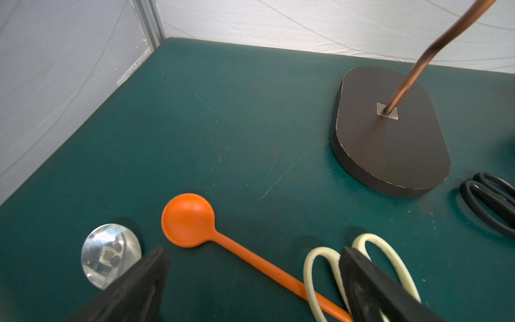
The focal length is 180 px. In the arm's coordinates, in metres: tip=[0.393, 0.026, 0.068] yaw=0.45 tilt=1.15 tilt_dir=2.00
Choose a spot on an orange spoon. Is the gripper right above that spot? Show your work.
Orange spoon: pixel (188, 213)
Going straight down, the gripper lands at: (253, 276)
Error right in the image ≈ -0.056 m
Error up in the image ≈ 0.041 m
Image right, in the arm's axes = (cos(yaw), sin(yaw)) = (cos(0.45), sin(0.45)) = (0.900, 0.435)
Image up, in the arm's axes = (-sin(yaw), cos(yaw)) = (-0.435, 0.900)
Move = error right × image right + error up × image up = -0.056 × (0.900, 0.435) + 0.041 × (-0.435, 0.900) = (-0.068, 0.013) m
Goal = tip + move = (0.393, 0.026) + (-0.068, 0.013) = (0.325, 0.039) m
Distance to move = √((-0.068)² + 0.013²) = 0.069 m
Lined up (within 0.02 m)? 0.069 ≥ 0.02, so no
